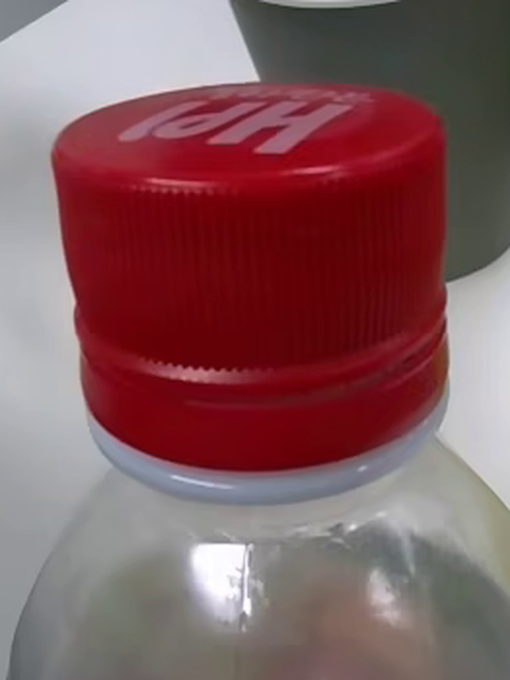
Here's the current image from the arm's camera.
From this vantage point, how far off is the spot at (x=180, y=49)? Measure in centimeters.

It's roughly 84.5 cm from the lens.

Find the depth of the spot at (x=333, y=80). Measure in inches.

The depth is 16.4 in.

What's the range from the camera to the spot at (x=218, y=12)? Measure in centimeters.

87.0 cm, roughly.

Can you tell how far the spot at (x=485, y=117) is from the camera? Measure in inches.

Somewhere near 17.1 in.

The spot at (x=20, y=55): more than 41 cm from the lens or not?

Yes.

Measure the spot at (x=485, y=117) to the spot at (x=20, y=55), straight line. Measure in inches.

Roughly 26.4 in.

